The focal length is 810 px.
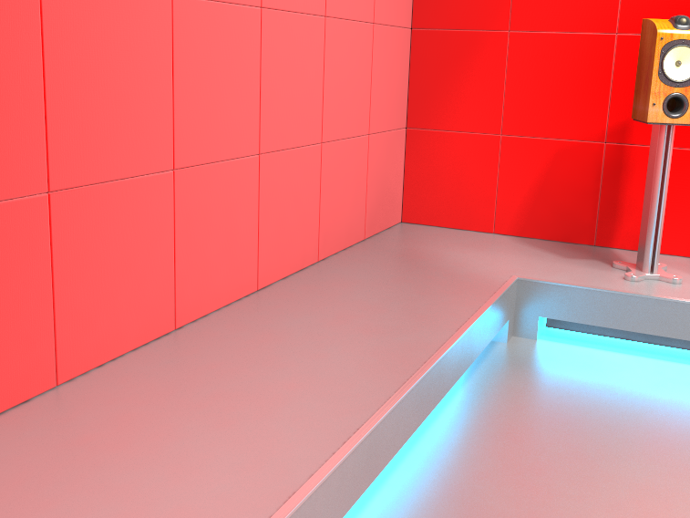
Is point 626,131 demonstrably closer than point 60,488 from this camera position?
No

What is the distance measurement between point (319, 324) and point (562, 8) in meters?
2.08

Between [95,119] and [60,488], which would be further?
[95,119]

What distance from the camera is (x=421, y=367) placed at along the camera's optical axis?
229 cm

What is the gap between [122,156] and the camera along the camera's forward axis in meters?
2.18

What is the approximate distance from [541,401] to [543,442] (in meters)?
0.31

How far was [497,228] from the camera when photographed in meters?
4.08

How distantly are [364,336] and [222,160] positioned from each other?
2.41ft

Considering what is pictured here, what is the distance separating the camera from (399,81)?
3999 millimetres

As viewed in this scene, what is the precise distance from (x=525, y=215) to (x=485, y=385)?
55.6 inches

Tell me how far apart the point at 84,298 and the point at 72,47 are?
637 mm

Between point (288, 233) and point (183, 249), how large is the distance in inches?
27.1

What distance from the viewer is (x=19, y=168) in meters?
1.86

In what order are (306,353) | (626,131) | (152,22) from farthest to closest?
1. (626,131)
2. (306,353)
3. (152,22)

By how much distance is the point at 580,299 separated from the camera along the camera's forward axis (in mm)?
3191

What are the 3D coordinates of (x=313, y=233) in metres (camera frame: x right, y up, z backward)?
(-0.13, 0.11, -3.33)

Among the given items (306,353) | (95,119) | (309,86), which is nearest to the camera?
(95,119)

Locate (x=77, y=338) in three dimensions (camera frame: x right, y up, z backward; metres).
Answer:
(-0.70, -0.21, -2.12)

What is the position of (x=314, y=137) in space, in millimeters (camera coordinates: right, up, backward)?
(-123, 486, -3215)

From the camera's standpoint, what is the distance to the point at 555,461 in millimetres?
2308

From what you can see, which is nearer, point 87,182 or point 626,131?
point 87,182

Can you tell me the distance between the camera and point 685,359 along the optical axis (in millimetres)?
3139

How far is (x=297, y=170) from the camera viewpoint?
10.2 feet
